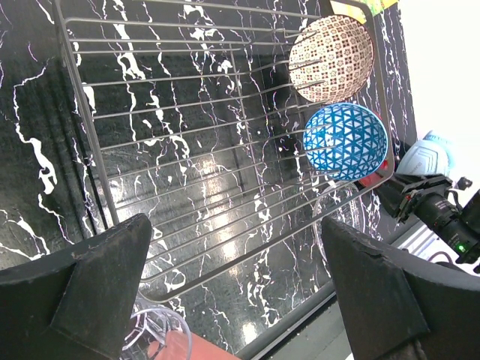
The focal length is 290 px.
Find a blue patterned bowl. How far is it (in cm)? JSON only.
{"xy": [350, 134], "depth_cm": 40.5}
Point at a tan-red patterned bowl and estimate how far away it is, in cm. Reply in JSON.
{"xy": [332, 52], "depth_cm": 39.3}
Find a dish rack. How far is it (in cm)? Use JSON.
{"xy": [227, 185], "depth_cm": 39.6}
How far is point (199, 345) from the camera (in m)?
0.29
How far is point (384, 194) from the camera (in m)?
0.58
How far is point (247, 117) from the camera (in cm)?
41.8
